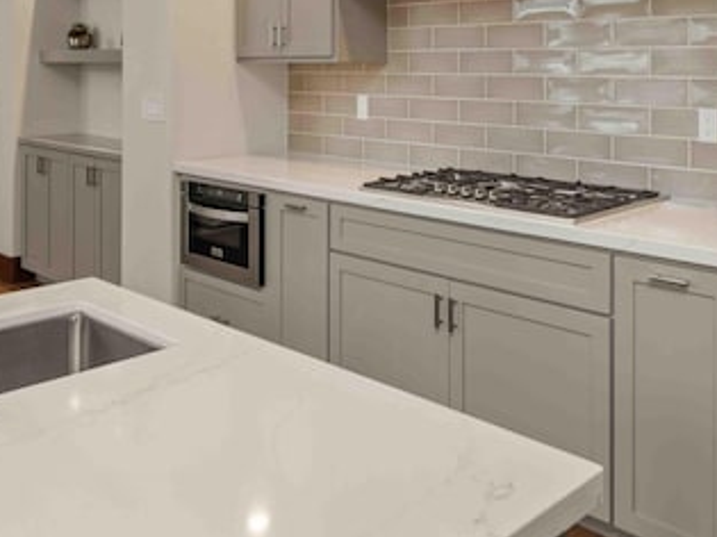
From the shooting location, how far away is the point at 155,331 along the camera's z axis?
1.70 m

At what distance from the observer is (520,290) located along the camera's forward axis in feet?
9.05

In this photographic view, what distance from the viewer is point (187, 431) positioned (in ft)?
3.99

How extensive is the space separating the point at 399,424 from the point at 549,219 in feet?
5.04

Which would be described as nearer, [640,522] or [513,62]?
[640,522]

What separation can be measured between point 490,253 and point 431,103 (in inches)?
48.9

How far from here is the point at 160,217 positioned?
14.7ft

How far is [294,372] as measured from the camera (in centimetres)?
144

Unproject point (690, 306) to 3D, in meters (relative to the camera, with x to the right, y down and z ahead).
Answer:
(0.84, 0.10, 2.32)

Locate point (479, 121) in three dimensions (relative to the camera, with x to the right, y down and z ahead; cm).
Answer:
(48, -58, 369)

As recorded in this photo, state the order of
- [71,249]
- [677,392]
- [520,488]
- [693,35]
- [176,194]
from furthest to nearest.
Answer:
[71,249]
[176,194]
[693,35]
[677,392]
[520,488]

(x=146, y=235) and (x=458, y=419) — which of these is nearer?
(x=458, y=419)

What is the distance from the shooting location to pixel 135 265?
185 inches

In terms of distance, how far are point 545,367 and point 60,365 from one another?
1397 mm

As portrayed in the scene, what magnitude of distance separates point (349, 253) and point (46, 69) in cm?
348

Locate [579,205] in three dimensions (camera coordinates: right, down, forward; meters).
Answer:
(0.67, -0.19, 2.80)

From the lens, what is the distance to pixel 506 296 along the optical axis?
2807 millimetres

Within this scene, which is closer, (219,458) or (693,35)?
(219,458)

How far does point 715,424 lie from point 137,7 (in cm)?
335

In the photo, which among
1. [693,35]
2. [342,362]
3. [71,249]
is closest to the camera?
[693,35]

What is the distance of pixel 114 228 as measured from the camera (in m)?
4.95

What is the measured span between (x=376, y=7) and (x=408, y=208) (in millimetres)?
1296

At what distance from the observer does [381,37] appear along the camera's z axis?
13.2 ft
